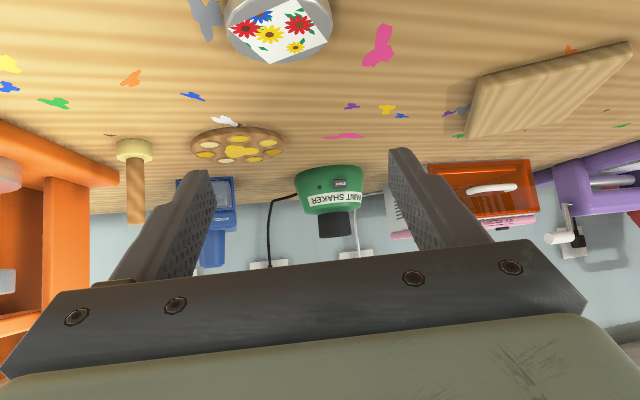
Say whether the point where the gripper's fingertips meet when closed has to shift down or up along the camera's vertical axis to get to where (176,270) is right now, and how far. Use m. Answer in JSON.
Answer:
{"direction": "down", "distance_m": 0.035}

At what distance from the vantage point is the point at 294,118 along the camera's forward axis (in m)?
0.313

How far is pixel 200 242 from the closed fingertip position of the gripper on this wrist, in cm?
5.5

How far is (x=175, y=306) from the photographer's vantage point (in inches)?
2.76

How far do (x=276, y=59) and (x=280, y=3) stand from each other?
0.044 m

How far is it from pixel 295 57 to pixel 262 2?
0.154 ft

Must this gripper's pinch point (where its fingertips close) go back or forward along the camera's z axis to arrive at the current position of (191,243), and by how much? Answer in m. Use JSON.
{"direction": "back", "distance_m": 0.037}

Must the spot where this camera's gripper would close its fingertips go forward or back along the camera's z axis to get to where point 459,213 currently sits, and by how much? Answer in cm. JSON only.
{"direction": "back", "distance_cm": 5.4}

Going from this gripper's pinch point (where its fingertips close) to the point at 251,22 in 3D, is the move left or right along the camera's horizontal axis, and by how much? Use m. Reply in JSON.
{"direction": "left", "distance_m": 0.024}

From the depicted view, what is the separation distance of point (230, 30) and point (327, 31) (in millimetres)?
50

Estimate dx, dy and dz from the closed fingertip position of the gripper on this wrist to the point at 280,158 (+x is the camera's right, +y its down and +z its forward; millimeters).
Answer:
(-41, -42, 271)

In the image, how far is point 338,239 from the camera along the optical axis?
30.77 inches

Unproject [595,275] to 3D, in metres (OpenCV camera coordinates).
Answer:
(0.756, 0.207, 0.924)

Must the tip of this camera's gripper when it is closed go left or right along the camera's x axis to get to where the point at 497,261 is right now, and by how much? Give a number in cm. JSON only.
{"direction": "right", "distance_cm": 4.8}

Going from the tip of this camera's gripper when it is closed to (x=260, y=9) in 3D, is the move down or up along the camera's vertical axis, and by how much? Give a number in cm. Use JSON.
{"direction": "up", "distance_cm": 7.8}

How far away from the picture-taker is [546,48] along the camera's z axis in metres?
0.240

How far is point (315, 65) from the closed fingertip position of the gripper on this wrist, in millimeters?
104

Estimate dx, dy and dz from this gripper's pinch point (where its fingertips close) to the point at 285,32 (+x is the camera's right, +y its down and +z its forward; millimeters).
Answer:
(-8, -76, 11)

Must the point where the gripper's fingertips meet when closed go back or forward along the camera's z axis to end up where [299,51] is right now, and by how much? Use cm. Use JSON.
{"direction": "forward", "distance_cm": 2.9}

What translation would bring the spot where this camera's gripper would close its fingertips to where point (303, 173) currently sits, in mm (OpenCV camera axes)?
(-15, -29, 345)
